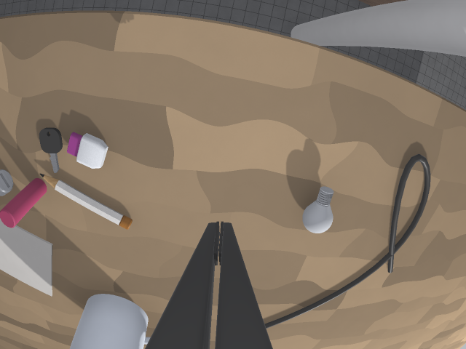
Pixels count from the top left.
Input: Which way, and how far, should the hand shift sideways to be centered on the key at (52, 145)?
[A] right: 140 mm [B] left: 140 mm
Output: [B]
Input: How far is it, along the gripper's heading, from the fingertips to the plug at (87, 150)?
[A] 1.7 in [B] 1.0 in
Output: [A]
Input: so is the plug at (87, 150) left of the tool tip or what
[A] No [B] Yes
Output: [B]
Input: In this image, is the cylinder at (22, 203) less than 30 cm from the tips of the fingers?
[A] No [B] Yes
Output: [B]
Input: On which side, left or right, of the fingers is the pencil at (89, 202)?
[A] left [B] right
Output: [A]
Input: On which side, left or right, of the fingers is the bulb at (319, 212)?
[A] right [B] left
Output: [A]
